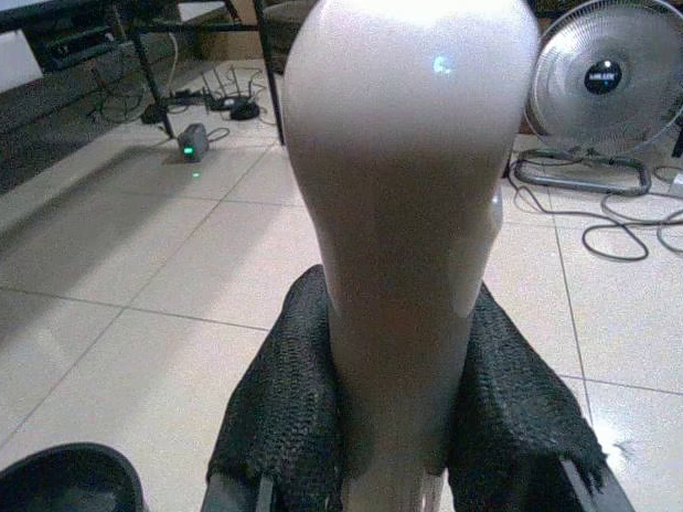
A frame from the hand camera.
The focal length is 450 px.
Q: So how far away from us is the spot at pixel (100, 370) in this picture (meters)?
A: around 0.954 m
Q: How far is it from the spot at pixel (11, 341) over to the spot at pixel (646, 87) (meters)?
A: around 1.700 m
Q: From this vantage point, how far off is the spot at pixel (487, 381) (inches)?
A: around 2.4 in
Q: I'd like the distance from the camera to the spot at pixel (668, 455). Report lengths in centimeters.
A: around 72.1 cm
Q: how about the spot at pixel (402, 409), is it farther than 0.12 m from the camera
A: no
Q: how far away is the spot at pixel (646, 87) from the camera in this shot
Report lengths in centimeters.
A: around 118.5 cm
